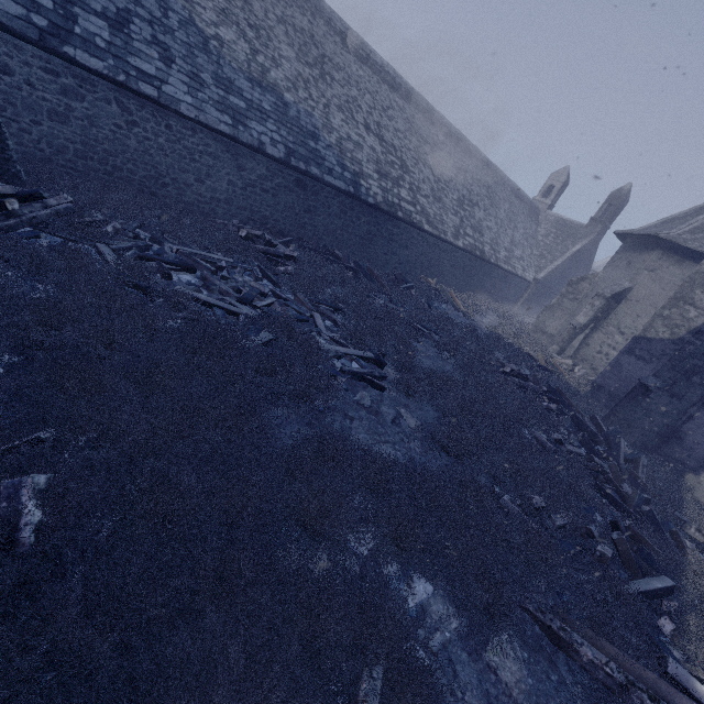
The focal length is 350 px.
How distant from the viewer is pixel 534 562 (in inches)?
183

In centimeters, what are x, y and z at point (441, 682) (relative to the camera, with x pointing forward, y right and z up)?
(312, 79, -293)

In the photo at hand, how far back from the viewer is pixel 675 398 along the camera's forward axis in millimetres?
10469

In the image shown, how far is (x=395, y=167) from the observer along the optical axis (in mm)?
17016

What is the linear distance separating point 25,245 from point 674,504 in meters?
14.8

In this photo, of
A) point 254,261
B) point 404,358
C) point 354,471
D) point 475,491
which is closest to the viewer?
point 354,471

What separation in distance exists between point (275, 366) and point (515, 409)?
626 centimetres

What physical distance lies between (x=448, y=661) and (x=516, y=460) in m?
4.11

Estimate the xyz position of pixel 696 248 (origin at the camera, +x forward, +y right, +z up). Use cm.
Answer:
(1499, 1469, 443)

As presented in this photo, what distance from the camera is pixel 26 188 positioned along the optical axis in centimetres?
712

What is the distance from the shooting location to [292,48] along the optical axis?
13344 mm

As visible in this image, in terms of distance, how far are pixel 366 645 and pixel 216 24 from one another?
15.6m

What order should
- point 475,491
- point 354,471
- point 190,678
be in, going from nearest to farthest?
1. point 190,678
2. point 354,471
3. point 475,491

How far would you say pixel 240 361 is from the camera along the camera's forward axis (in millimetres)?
5238

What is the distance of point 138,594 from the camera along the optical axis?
2.57m

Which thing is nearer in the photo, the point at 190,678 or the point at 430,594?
the point at 190,678

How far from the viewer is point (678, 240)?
1551 centimetres

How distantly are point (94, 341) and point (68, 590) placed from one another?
2954 millimetres

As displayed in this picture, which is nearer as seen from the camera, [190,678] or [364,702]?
[190,678]

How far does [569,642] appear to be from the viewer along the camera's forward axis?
3809 mm

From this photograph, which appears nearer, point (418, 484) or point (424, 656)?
point (424, 656)

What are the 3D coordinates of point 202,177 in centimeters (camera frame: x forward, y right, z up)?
(1103, -467, 546)

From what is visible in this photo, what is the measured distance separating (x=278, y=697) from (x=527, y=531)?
3.73 m
